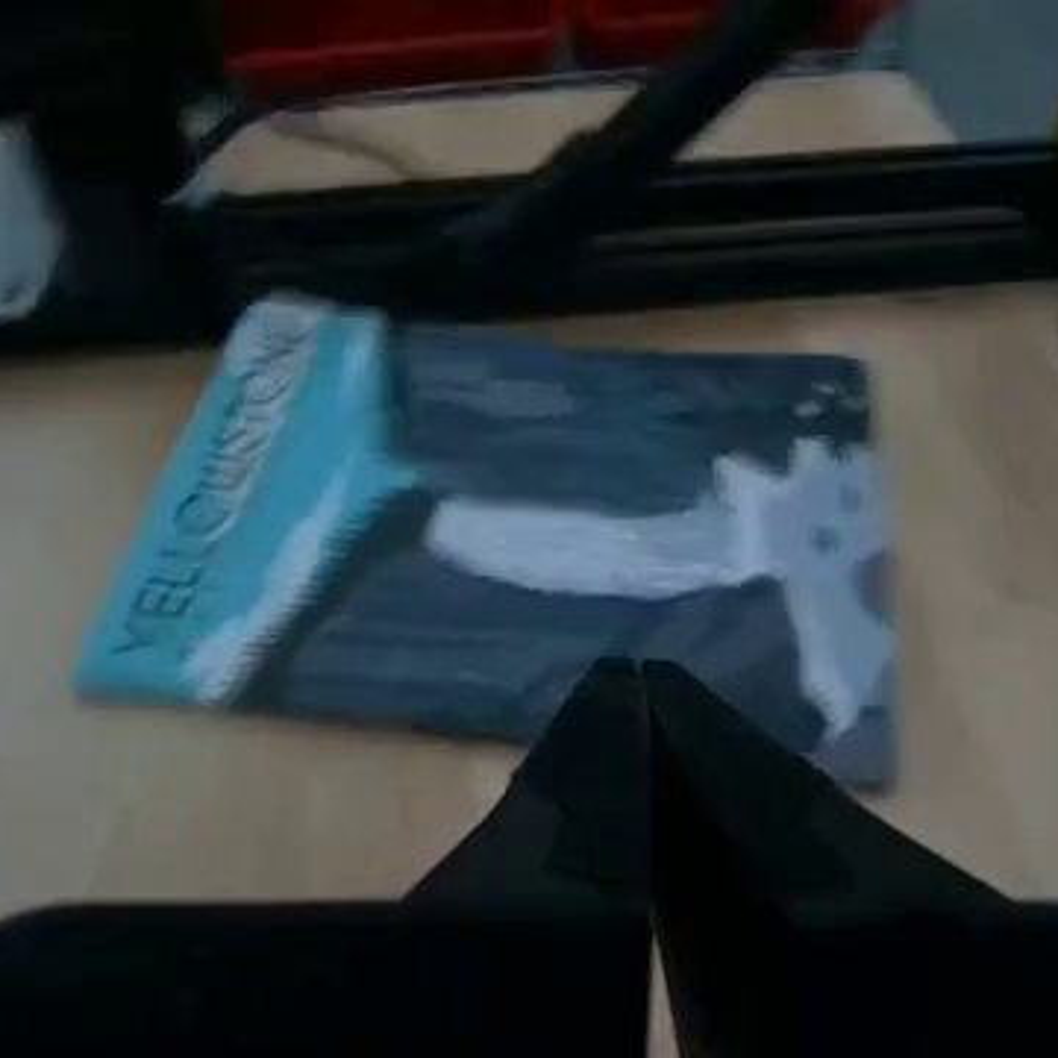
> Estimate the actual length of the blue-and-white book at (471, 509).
That's around 8.5 inches.
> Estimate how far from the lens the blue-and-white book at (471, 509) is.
Close to 11.2 inches.
